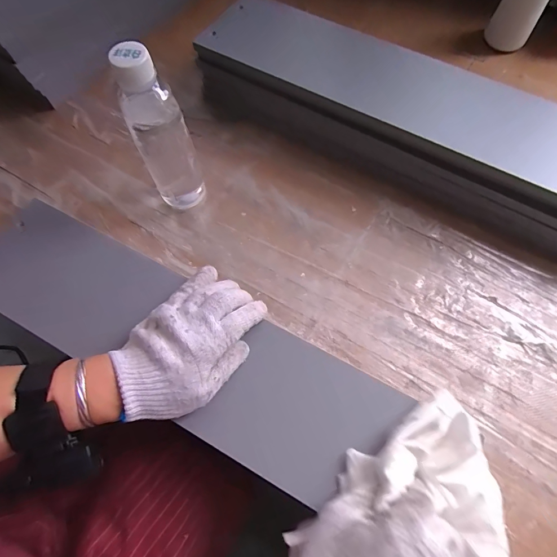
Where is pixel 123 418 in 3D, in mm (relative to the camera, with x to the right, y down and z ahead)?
(-131, 118, 300)

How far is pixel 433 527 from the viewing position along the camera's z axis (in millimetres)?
260

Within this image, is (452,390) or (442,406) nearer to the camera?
(442,406)

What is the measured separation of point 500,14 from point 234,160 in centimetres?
45.7

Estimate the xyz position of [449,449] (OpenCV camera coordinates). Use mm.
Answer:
(148, 148, 306)

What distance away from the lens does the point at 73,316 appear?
1.344ft

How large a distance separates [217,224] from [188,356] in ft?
0.609

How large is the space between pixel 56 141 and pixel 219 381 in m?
0.423

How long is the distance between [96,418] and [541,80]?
2.413 feet

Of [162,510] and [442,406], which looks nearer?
[442,406]

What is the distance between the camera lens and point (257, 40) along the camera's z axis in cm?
51.8

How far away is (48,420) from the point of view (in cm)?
27.9

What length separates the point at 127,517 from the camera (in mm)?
352

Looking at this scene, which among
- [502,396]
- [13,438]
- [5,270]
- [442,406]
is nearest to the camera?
[13,438]

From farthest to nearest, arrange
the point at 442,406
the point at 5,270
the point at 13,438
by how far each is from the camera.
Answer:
the point at 5,270 → the point at 442,406 → the point at 13,438

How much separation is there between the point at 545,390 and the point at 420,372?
0.124 meters

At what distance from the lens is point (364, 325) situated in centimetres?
38.3

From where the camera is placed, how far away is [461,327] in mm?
382

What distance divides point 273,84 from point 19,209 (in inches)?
13.89

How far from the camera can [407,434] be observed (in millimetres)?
305

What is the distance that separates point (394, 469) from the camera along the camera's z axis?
0.282 metres

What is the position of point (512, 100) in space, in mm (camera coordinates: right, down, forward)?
(318, -242, 478)

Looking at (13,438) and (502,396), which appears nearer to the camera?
(13,438)
